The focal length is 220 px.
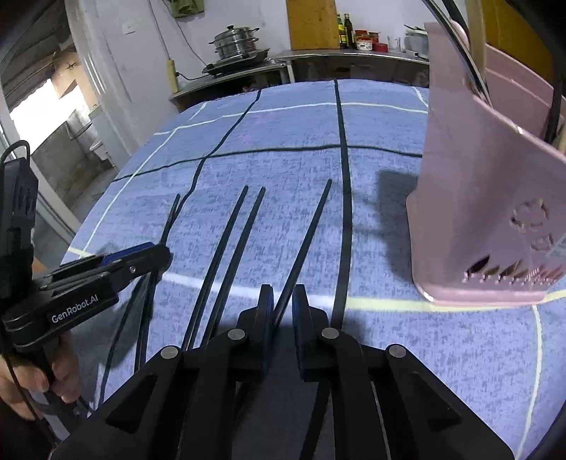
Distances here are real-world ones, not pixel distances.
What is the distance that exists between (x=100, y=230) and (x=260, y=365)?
30.0 cm

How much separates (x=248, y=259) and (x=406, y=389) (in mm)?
127

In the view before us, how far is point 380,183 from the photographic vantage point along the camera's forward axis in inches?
6.64

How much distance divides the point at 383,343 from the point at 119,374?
191 millimetres

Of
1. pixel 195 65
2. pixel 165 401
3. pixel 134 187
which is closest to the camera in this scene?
pixel 165 401

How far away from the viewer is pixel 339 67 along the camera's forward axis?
1.024 m

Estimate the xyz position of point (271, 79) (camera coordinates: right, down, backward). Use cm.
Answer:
(-5.5, -85.3, -94.5)

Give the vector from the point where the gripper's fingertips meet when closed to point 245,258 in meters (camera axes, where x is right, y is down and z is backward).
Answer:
(-0.027, -0.022, -0.024)

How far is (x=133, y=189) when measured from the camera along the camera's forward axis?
26.4 cm

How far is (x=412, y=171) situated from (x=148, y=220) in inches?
10.86

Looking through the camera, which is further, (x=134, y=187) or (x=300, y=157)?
(x=134, y=187)

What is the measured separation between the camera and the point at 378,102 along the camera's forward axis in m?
0.281

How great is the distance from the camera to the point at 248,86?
40.65 inches

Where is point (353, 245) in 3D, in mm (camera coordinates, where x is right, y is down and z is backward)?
(48, 5, -141)

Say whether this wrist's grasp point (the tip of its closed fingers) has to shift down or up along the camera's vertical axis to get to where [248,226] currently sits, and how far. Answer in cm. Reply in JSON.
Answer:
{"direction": "up", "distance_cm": 4.6}

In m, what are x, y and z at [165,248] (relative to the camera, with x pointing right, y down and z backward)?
(-0.095, 0.008, -0.160)

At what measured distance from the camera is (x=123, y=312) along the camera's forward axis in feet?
0.476

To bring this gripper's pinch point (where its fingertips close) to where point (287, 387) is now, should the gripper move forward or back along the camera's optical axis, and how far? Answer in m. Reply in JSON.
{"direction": "back", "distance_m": 0.032}

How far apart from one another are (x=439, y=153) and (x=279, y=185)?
0.137 metres

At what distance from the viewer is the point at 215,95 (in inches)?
44.55

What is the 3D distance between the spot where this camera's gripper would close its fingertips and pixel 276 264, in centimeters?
2.5

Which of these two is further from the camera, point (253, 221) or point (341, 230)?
point (253, 221)

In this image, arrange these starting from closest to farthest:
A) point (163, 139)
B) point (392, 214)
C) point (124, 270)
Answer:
point (124, 270) < point (392, 214) < point (163, 139)

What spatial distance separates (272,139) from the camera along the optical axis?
247 mm

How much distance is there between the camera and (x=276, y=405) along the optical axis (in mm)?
92

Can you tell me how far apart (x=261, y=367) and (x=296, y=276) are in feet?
0.263

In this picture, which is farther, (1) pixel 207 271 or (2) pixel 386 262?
(1) pixel 207 271
